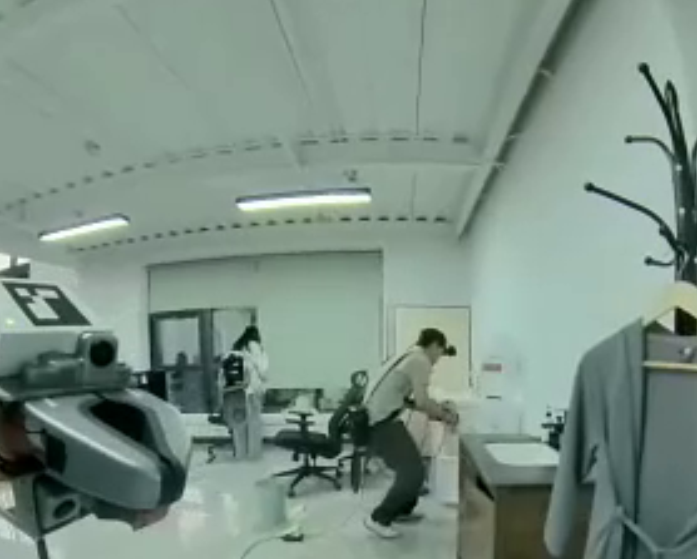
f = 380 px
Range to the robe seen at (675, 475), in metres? Roughly 0.43 m.
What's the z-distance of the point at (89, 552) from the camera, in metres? Roughly 1.72 m.
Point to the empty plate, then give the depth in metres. No empty plate in view.
